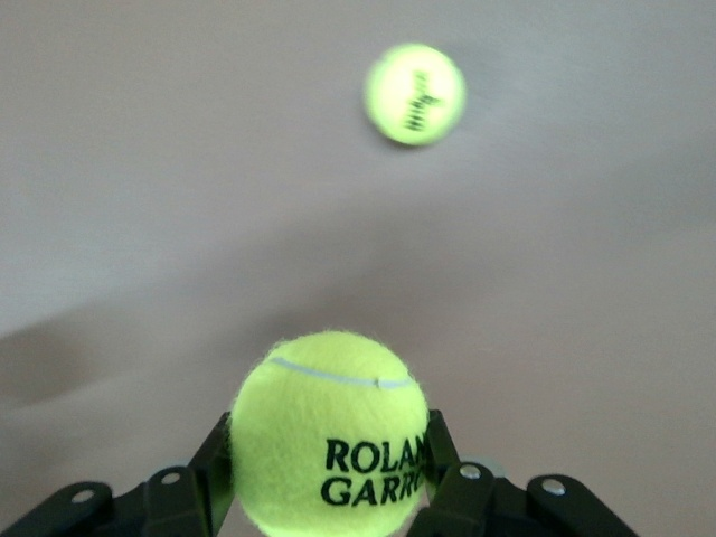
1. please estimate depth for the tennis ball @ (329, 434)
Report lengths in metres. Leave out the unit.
0.123
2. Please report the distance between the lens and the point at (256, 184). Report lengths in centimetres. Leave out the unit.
38.7
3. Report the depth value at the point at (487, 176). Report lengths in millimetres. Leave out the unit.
367
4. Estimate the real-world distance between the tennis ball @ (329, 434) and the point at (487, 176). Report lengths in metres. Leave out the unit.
0.298
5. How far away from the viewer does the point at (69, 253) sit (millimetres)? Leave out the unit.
419
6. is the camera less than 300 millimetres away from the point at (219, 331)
No
